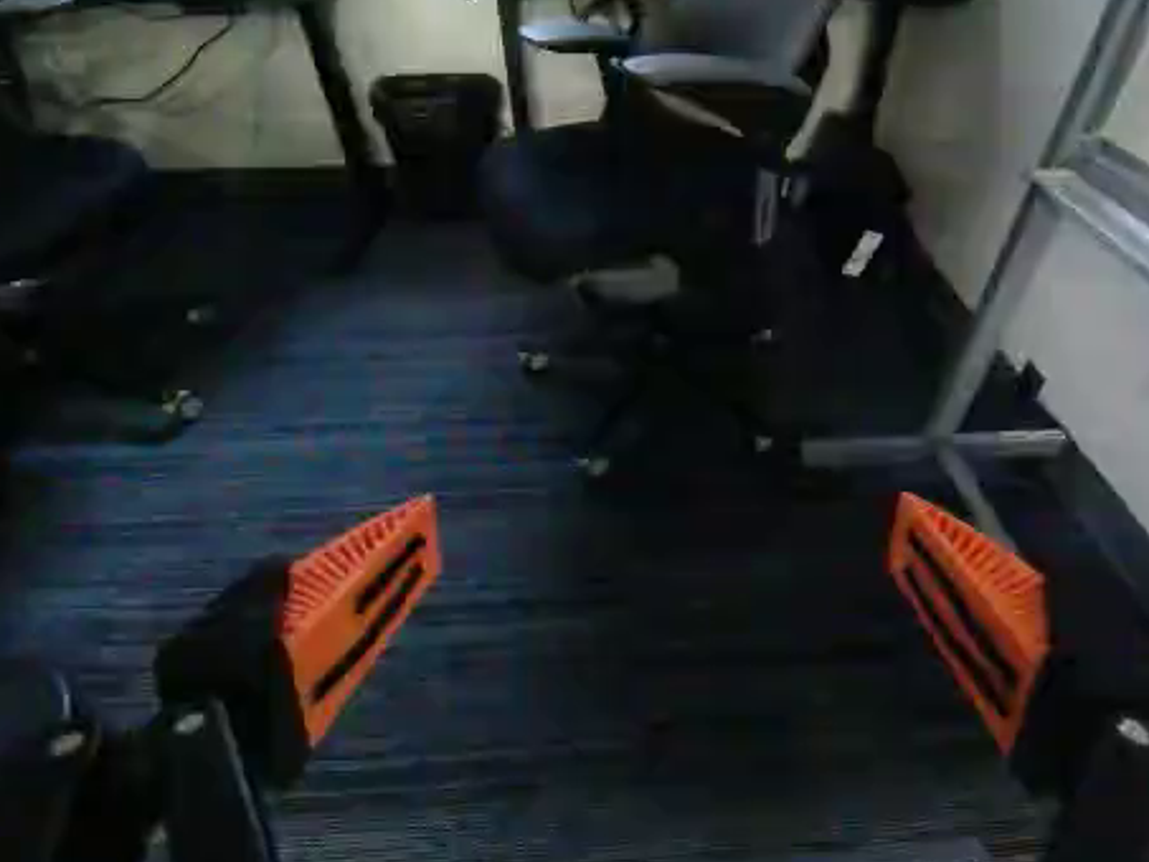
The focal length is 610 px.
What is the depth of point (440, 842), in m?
0.792
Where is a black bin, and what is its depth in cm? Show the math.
Pixel: (440, 120)
Endpoints: (436, 74), (436, 216)
Size in the image = 216 - 74 = 142 px
Real size: about 43.6 cm
Distance from the camera = focal length * real size / size in the image = 610 * 43.6 / 142 = 187.3 cm
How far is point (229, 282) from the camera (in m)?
1.750
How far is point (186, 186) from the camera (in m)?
2.162
